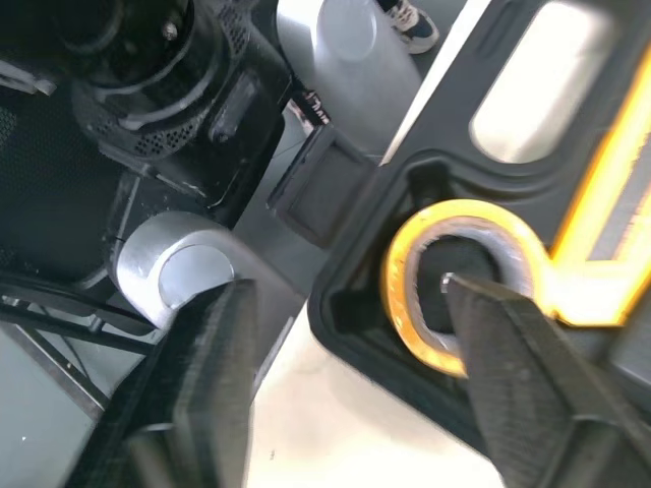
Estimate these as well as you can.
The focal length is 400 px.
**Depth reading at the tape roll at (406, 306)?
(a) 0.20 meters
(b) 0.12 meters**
b

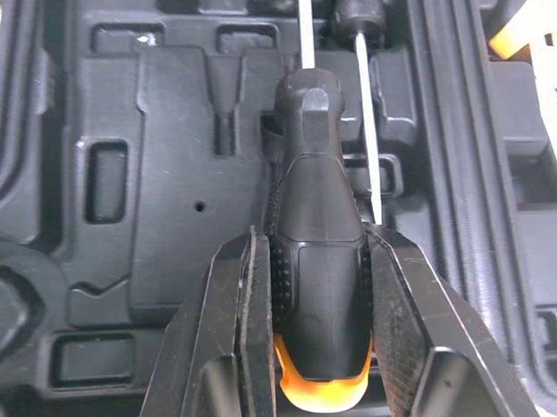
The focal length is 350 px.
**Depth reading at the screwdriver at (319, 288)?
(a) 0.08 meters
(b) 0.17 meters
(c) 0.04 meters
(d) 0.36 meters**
a

